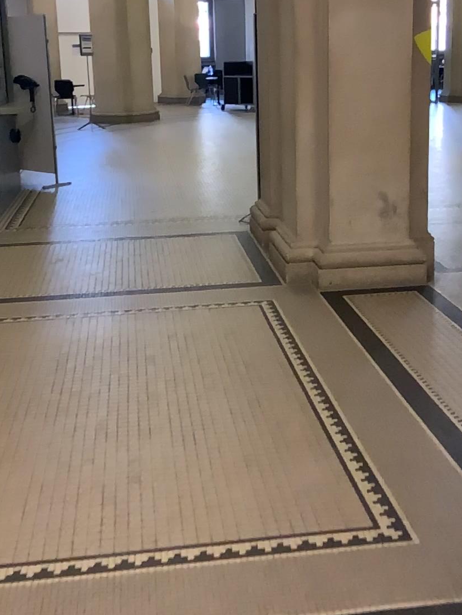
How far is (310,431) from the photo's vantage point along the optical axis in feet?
11.9

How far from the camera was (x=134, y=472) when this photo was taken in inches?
132

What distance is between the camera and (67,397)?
13.3 ft

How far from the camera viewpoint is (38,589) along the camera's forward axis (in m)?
2.68

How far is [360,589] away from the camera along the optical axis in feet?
8.59

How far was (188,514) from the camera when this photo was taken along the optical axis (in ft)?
10.0

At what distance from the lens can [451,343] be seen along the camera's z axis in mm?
4571

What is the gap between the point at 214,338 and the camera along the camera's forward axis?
15.5 feet

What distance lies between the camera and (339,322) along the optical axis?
4.94 metres
